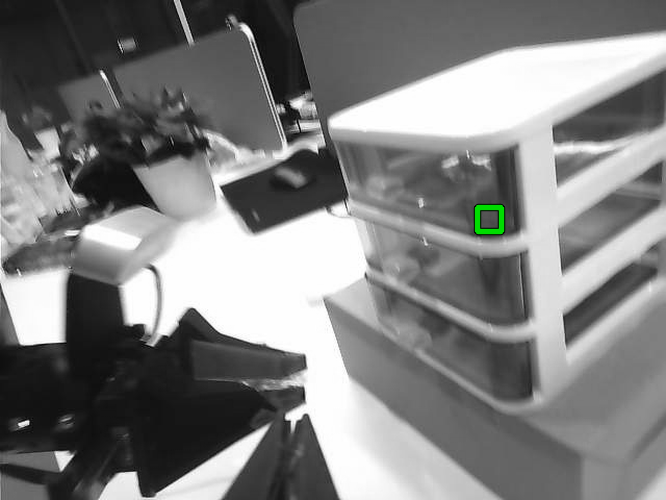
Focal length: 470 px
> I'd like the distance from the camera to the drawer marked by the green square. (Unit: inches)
8.6
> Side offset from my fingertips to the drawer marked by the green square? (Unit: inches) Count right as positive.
3.0
